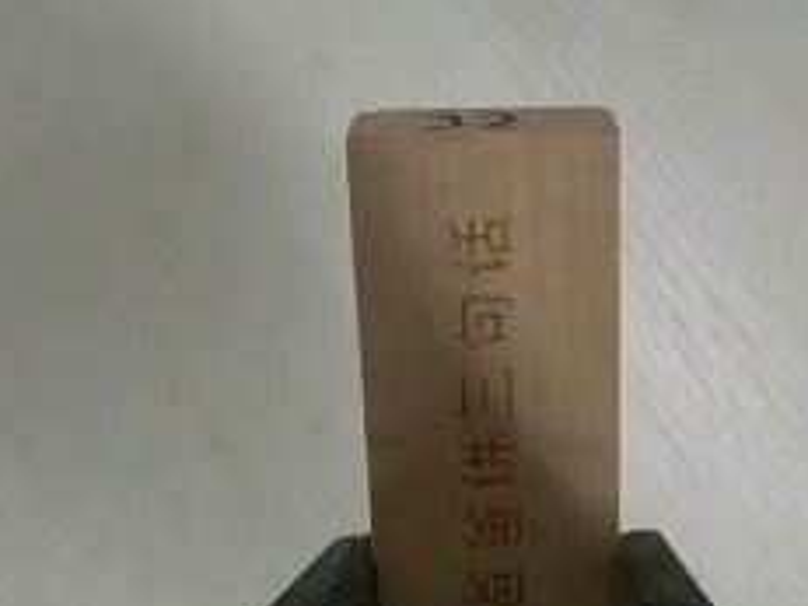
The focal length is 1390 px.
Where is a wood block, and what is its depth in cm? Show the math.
Position in the image: (480, 204)
Edge pixels: (369, 467), (617, 467)
Size in the image = 617 - 369 = 248 px
Real size ≈ 2.5 cm
Depth = focal length × real size / size in the image = 1390 × 2.5 / 248 = 14.0 cm
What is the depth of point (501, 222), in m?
0.130
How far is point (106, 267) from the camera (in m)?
0.268
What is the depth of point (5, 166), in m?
0.263
